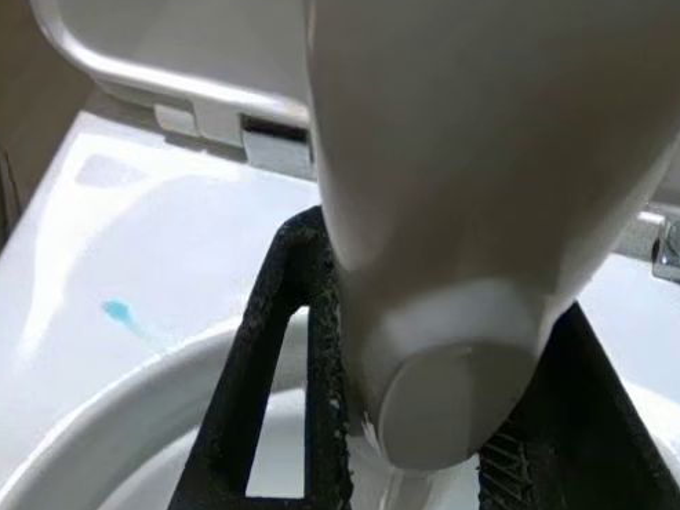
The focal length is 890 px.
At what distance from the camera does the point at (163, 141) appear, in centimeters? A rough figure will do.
40 cm.
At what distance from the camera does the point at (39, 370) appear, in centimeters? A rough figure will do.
35 cm.
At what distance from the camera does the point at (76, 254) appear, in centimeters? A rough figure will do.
38 cm.
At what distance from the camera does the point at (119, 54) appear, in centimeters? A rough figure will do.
37 cm.
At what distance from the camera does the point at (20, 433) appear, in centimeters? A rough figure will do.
34 cm.
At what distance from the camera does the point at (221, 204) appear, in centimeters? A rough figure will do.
38 cm.
